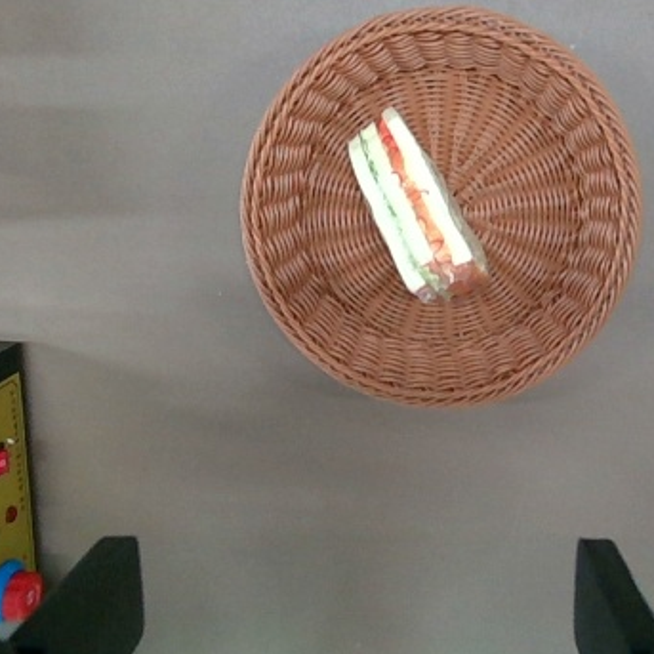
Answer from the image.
The approach-axis offset between the TCP and the sandwich is 0.351 m.
To point right at the sandwich, I need to shift 0.011 m to the right and 0.069 m up.
